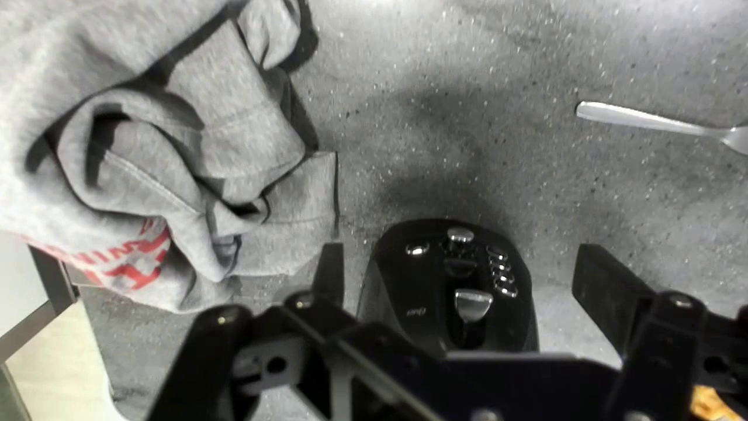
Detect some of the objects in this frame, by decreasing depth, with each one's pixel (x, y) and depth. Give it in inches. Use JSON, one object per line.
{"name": "silver metal spoon", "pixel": [678, 126], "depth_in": 15.0}
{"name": "black coffee machine", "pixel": [446, 286], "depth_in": 13.3}
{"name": "gray sweatshirt", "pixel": [149, 148], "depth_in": 11.0}

